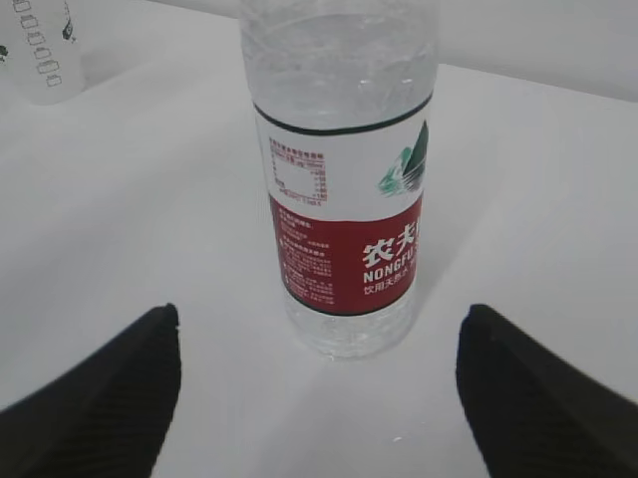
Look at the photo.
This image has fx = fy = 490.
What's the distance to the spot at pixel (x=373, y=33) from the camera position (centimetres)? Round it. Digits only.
14
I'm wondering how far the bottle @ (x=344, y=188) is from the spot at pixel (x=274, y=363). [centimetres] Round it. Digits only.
11
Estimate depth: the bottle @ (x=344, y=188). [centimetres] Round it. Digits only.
16
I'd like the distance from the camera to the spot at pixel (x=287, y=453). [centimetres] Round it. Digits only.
20
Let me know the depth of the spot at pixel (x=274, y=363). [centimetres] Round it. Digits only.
23
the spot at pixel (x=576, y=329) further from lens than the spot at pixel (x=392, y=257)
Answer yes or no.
yes
